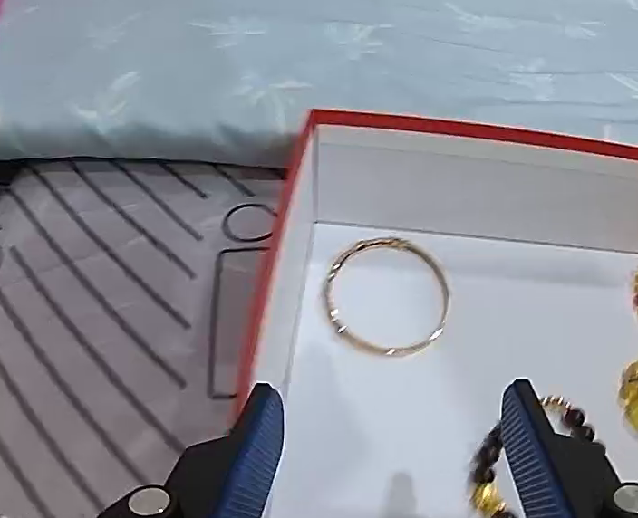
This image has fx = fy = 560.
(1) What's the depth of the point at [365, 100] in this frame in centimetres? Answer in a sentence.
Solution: The scene depth at the point at [365, 100] is 27.8 centimeters.
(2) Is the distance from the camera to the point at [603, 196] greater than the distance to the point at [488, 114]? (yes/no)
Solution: No.
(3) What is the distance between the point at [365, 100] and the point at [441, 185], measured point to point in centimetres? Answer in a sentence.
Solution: The point at [441, 185] lies at a distance from the point at [365, 100] of about 6.8 centimeters.
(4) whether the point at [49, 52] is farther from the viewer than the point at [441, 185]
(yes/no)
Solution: Yes.
